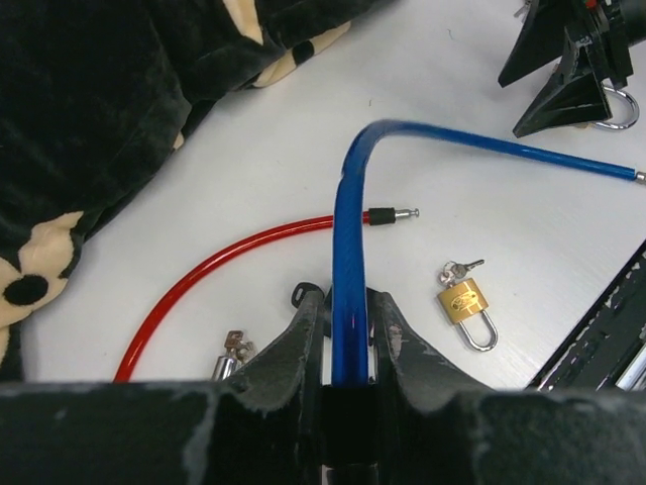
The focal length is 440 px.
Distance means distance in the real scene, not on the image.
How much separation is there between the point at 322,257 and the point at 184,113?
0.196 m

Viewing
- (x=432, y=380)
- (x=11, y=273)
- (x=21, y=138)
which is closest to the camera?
(x=432, y=380)

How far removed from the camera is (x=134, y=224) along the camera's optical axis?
1.487 ft

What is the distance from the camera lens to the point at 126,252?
44.4 cm

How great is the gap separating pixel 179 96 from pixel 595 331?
1.471 ft

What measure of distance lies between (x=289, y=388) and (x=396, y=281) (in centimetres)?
34.8

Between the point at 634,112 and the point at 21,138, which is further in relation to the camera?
the point at 634,112

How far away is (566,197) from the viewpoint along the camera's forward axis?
424mm

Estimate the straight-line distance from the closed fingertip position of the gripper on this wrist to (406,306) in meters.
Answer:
0.266

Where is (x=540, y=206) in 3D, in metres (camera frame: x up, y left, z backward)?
(0.036, -0.220, -0.423)

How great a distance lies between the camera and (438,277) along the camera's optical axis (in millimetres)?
409

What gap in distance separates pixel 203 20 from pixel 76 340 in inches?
12.31

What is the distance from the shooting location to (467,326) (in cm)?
39.1

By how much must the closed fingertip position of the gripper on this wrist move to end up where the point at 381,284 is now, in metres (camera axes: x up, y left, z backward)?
(-0.021, -0.045, -0.263)

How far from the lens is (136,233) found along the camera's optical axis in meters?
0.449

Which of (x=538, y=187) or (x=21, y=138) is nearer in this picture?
(x=21, y=138)

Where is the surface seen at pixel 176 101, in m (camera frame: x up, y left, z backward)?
(0.134, 0.139, -0.428)

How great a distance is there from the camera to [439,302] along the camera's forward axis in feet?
1.314

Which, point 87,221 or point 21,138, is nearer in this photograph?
point 21,138

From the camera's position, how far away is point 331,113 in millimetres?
479

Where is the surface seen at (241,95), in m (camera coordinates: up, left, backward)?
(0.164, 0.090, -0.497)

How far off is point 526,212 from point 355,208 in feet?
1.076

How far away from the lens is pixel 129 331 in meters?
0.417

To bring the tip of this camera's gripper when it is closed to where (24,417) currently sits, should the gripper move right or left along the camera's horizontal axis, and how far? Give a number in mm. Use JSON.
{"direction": "left", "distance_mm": 33}

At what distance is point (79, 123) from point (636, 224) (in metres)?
0.518

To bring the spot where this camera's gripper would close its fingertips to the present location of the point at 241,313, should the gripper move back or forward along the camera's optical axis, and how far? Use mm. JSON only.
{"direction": "forward", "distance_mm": 265}

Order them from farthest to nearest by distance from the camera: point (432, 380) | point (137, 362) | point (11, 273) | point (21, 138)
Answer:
point (137, 362) > point (11, 273) > point (21, 138) > point (432, 380)
